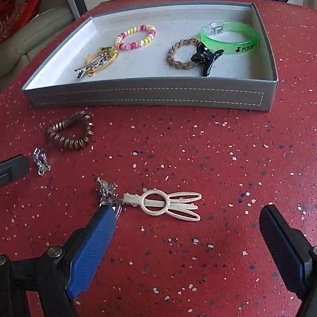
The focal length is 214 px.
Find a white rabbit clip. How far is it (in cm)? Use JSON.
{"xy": [166, 204], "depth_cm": 14.3}
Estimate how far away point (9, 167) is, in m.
0.125
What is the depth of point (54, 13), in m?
0.803
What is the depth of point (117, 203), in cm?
14.7
